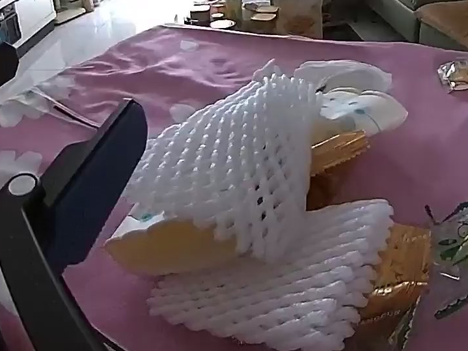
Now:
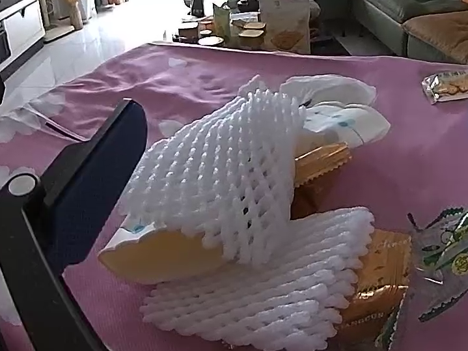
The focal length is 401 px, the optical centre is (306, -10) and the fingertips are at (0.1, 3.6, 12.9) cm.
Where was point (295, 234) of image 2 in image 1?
[311, 227]
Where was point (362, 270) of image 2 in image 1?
[380, 266]
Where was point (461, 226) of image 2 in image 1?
out of view
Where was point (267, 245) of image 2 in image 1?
[281, 238]
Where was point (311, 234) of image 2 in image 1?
[328, 227]
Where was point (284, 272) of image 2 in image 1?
[300, 268]
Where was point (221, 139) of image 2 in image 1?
[235, 126]
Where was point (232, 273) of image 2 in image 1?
[244, 267]
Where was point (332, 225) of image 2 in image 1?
[351, 218]
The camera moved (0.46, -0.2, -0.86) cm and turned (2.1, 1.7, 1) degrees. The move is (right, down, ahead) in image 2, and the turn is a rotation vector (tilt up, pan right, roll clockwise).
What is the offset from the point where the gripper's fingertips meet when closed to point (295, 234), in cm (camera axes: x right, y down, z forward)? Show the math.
In image 1: (311, 227)
Lens distortion: too large to triangulate
Depth ~ 15.5 cm
Right of the camera ~ -0.5 cm
Down from the camera ~ 10.9 cm
Offset = (right, down, depth) - fingertips = (-0.5, 10.9, 15.5) - (0.1, 3.6, 12.9) = (-0.6, 7.3, 2.6) cm
If I closed now, would that point be between the fingertips? no
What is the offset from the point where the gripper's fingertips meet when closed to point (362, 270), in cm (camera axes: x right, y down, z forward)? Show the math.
In image 1: (380, 266)
Lens distortion: too large to triangulate
Depth ~ 13.6 cm
Right of the camera ~ 2.3 cm
Down from the camera ~ 11.7 cm
Offset = (right, down, depth) - fingertips = (2.3, 11.7, 13.6) - (0.1, 3.6, 12.9) = (2.2, 8.1, 0.7) cm
If I closed now, would that point be between the fingertips? no
